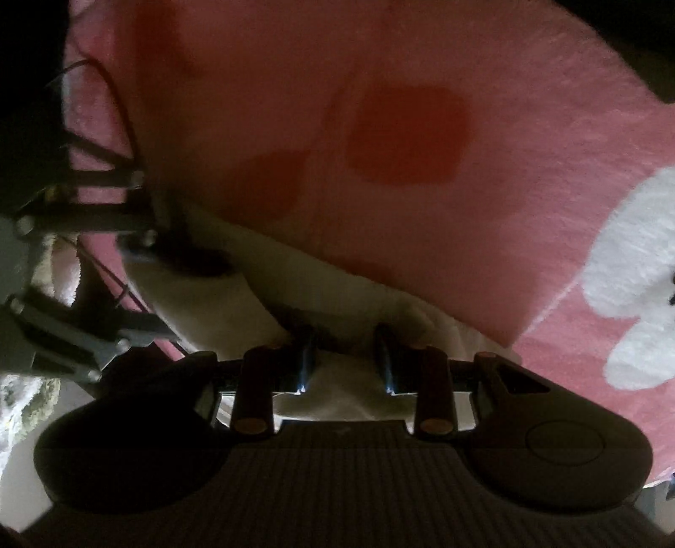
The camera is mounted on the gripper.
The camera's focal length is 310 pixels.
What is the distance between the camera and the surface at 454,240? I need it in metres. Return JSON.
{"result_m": 0.149}

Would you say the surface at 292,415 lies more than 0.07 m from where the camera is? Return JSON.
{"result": true}

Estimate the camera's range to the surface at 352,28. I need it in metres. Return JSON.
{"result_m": 0.101}

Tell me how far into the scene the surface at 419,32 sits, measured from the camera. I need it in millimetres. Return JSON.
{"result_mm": 95}

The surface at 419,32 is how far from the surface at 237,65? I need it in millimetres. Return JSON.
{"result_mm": 84}

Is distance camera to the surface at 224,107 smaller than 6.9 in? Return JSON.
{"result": true}

